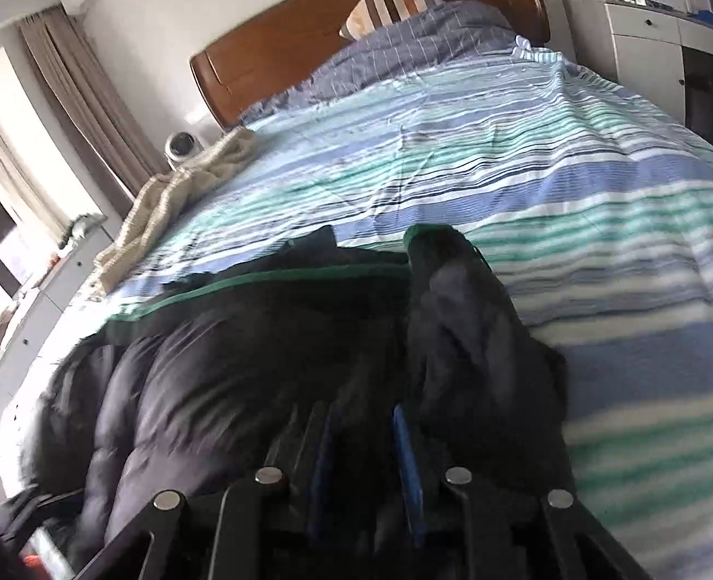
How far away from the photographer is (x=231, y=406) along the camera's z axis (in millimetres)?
136

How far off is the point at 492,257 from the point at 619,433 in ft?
0.542

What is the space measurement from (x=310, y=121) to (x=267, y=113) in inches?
25.98

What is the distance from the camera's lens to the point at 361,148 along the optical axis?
0.593m

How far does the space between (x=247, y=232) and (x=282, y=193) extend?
10.7 centimetres

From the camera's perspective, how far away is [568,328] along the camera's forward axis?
0.604 ft

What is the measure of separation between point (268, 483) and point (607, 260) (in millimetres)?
265

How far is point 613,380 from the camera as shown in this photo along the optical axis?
148 millimetres

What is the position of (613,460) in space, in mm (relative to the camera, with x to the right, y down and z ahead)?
(133, 84, 118)

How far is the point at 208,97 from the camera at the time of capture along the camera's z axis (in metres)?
1.593

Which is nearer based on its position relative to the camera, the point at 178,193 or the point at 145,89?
the point at 178,193

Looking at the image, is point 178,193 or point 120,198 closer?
point 178,193

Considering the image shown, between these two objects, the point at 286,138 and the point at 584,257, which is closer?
the point at 584,257

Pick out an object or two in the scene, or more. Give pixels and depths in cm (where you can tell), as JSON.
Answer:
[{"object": "rolled sleeve", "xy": [456, 294], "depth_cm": 16.0}, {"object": "cream towel", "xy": [176, 211], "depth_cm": 75.6}, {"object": "bed", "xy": [615, 228], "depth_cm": 22.5}, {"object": "jacket", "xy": [236, 376]}, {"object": "wooden headboard", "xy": [295, 38], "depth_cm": 133.1}, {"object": "pillow", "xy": [396, 3]}]

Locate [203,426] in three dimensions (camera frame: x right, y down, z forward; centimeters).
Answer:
(-7.0, 6.0, 13.3)

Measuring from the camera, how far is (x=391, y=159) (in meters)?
0.489

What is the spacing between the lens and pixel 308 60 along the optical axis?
1.411 m

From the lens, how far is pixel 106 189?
171.9 centimetres
